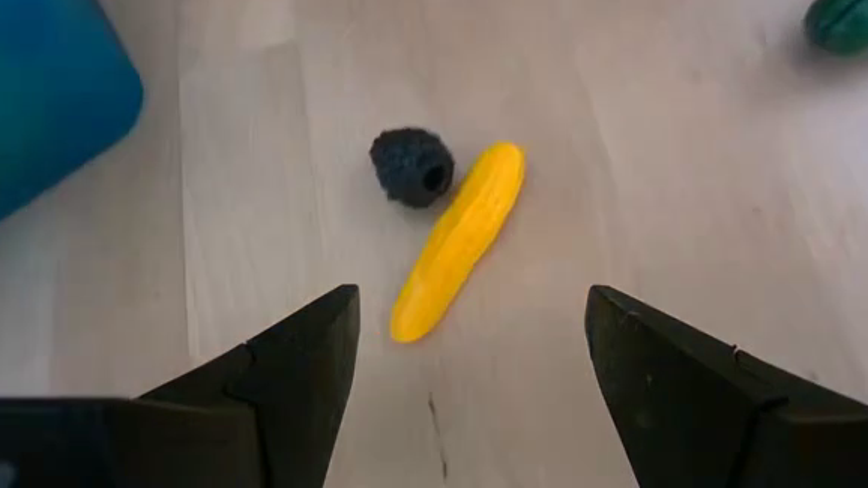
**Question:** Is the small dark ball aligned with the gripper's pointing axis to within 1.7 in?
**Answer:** Yes.

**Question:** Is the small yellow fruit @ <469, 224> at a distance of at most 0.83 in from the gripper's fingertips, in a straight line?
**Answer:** No.

